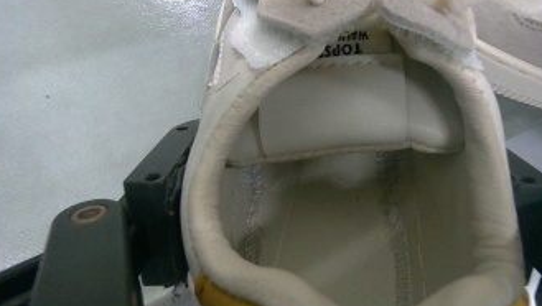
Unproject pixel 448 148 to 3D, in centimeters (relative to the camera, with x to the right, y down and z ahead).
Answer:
(3.7, -0.1, 7.0)

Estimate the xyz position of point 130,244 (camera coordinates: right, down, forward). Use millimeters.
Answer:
(-27, 18, 71)

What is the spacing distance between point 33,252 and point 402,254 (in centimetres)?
13.4

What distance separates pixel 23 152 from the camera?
16.1 cm

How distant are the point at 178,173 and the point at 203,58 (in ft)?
0.387

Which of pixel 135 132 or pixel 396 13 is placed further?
pixel 135 132

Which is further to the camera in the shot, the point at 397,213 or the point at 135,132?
the point at 135,132

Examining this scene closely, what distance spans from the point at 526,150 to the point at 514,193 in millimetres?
126

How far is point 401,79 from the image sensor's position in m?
0.070

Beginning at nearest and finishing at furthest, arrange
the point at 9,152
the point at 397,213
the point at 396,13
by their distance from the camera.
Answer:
the point at 396,13, the point at 397,213, the point at 9,152

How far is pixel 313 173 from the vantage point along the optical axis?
103 mm

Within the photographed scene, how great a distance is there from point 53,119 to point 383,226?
15.1 centimetres

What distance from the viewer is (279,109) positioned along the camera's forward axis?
7.3 centimetres

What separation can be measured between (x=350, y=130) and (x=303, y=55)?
0.059 ft

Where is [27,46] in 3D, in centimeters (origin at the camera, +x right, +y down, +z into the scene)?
(-12.0, -5.3, 18.7)

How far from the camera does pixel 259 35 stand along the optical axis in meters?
0.068

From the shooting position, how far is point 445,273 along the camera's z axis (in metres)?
0.076

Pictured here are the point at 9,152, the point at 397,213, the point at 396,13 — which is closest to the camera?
the point at 396,13

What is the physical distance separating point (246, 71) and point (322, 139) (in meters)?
0.020

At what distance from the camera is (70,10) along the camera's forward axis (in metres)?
0.198

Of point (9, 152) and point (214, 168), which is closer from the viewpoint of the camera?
point (214, 168)

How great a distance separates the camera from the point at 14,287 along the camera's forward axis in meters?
0.069

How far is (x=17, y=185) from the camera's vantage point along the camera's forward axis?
0.506 feet
